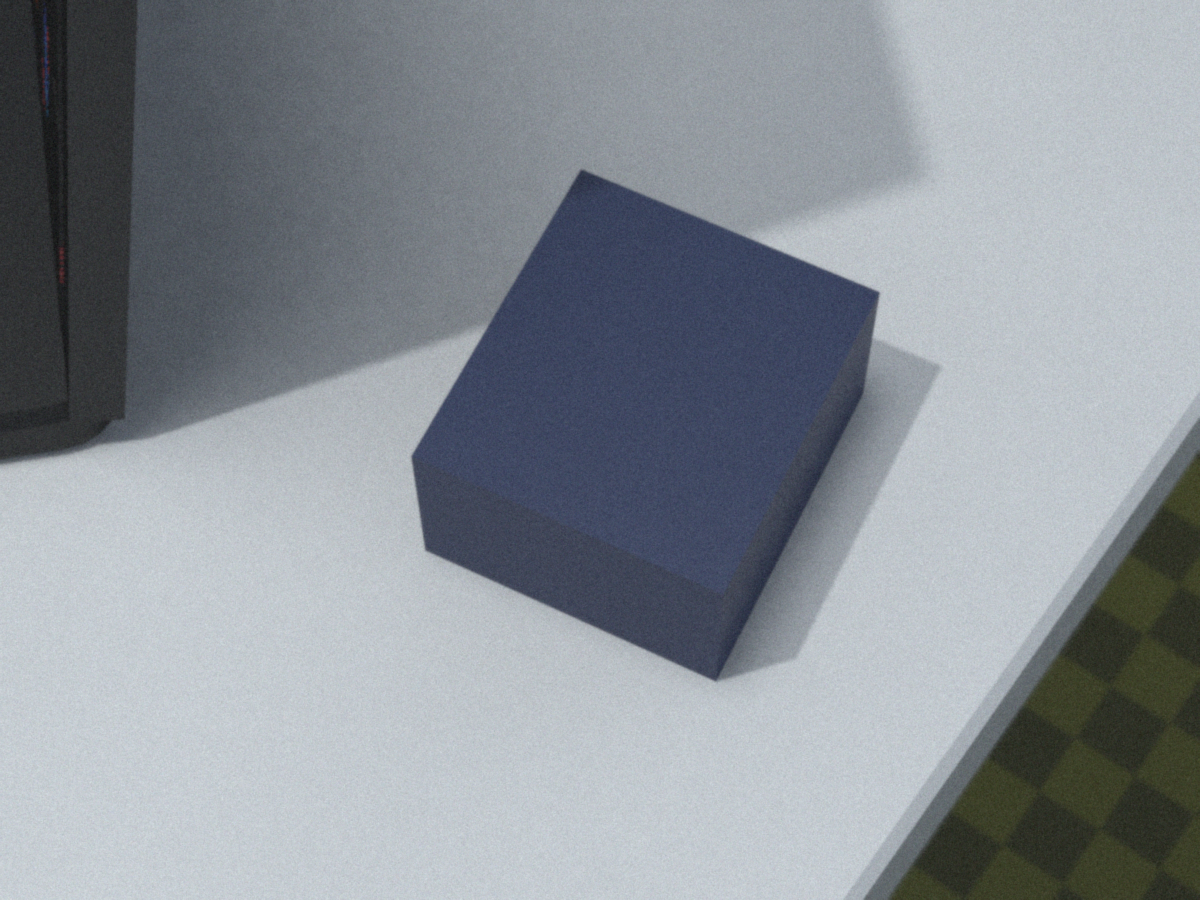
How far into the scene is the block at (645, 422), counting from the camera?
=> 36.9 cm
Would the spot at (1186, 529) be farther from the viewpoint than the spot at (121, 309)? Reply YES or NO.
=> YES
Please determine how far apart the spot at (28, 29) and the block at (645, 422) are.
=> 12.6 cm
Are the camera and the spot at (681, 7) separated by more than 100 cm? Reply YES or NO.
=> NO
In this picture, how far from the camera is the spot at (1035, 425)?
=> 40.2 cm
